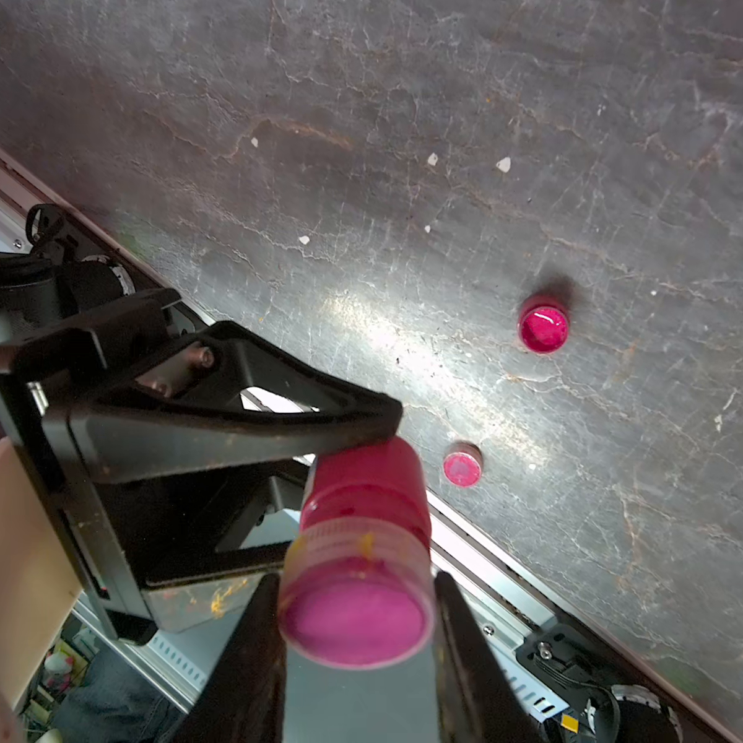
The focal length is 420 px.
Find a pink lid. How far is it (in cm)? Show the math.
Pixel: (355, 618)
Edges: (280, 593), (432, 593)
Size in the image = 432 − 280 = 152 px
Physical size ≈ 3.0 cm
Distance = focal length × physical size / size in the image = 420 × 3.0 / 152 = 8.3 cm
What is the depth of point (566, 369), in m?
0.308
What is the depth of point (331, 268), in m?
0.344
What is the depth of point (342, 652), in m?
0.088
